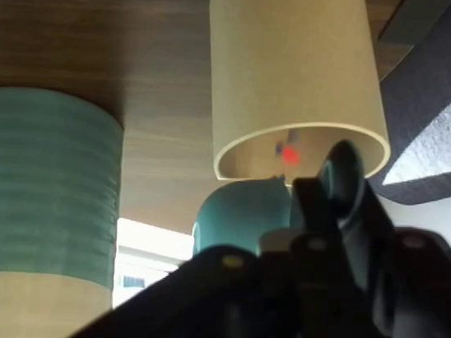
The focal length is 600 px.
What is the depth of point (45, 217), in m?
0.397
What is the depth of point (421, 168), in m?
1.680
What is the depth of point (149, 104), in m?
0.458
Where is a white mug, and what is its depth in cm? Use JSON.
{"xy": [295, 52], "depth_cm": 26.5}
